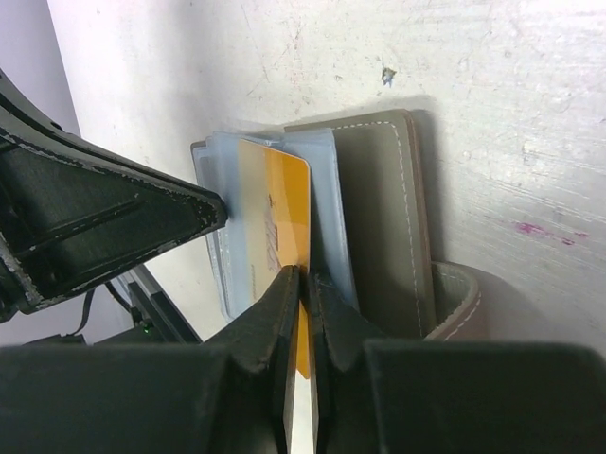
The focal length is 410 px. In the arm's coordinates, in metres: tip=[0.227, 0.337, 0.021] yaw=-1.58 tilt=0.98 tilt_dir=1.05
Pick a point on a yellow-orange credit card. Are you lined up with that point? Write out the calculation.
Yellow-orange credit card: at (274, 172)
Going straight down, the gripper lands at: (331, 264)
Error right in the picture ≈ -0.019 m
Error up in the picture ≈ 0.034 m
Picture right, in the arm's axes = (cos(yaw), sin(yaw)) = (cos(-1.58), sin(-1.58)) = (-0.009, -1.000)
Picture up, in the arm's axes = (-sin(yaw), cos(yaw)) = (1.000, -0.009)
Move = error right × picture right + error up × picture up = -0.019 × (-0.009, -1.000) + 0.034 × (1.000, -0.009) = (0.034, 0.019) m
New position = tip + move = (0.227, 0.337) + (0.034, 0.019) = (0.261, 0.356) m
Length of the move = √(0.034² + 0.019²) = 0.039 m
Lined up (within 0.02 m)? 0.039 ≥ 0.02, so no
